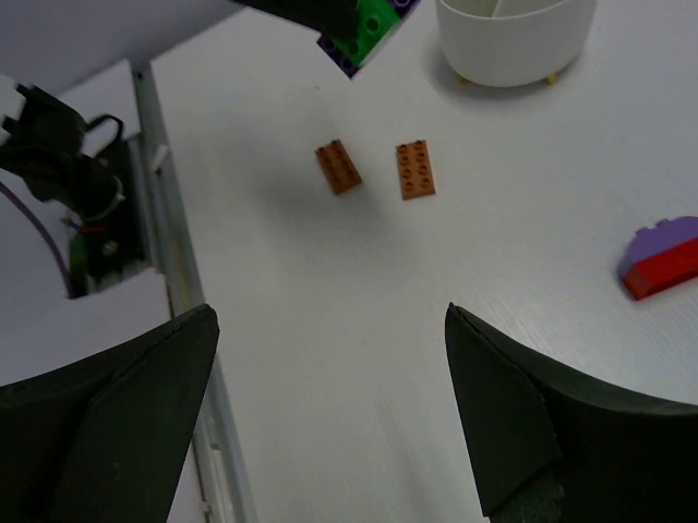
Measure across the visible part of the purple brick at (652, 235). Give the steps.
True span ≈ 2.0 cm
Endpoints: (648, 227), (660, 251)
Span in pixels = √((660 - 648)² + (251 - 227)²) = 27 px
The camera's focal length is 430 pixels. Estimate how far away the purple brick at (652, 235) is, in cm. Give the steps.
Depth = focal length × true span / span in pixels = 430 × 2.0 / 27 = 31.9 cm
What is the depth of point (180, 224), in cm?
50.1
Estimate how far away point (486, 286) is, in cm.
36.2
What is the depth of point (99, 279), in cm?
49.0
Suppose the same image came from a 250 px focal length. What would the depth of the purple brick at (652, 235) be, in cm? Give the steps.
Depth = focal length × true span / span in pixels = 250 × 2.0 / 27 = 18.5 cm
